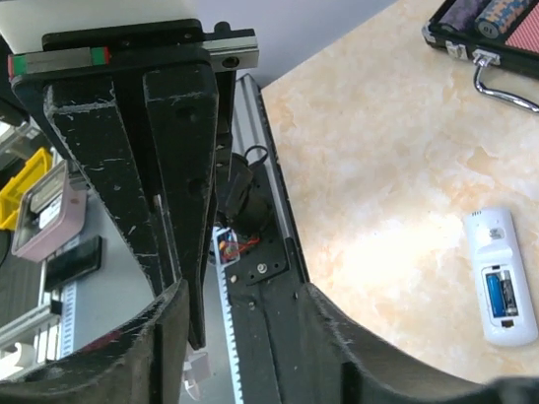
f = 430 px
Would the blue battery near 493,284 sit on the right once the photo is rotated through 180 degrees?
no

To group a napkin with the remote near 507,318, which side of the photo, right or left, should it be placed on?
right

